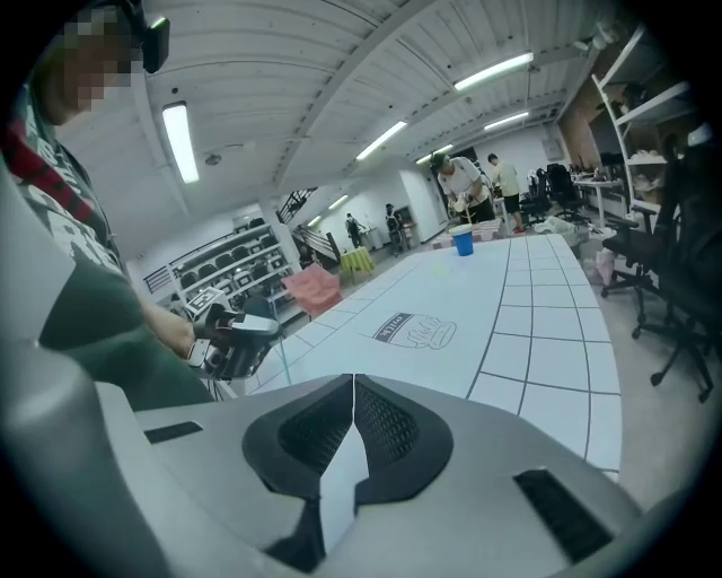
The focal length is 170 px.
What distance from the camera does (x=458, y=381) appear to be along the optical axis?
16.1 centimetres

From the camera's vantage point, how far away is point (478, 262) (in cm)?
40.2

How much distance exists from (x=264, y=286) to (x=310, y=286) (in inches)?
57.79

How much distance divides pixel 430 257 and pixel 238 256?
125.31 inches

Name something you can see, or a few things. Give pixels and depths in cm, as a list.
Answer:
- small blue cup [459, 241]: 47.8 cm

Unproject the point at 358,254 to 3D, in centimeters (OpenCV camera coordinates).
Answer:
(2.9, -78.2, 362.9)

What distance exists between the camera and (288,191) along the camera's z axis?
348.4 cm

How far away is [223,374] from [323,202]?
5.433 meters

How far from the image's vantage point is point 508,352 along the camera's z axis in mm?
155

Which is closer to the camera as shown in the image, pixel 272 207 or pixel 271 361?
pixel 271 361

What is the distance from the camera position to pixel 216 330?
23.0 cm

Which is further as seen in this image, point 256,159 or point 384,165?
point 384,165

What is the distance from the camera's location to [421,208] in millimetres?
4815

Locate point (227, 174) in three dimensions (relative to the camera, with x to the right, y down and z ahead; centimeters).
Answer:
(-221.8, -199.8, 217.0)

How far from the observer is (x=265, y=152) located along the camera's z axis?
2.204 meters

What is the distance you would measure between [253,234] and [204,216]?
125.0 centimetres

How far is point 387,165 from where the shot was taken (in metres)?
4.182

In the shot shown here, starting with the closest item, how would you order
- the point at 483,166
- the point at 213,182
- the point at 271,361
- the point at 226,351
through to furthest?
1. the point at 226,351
2. the point at 271,361
3. the point at 213,182
4. the point at 483,166
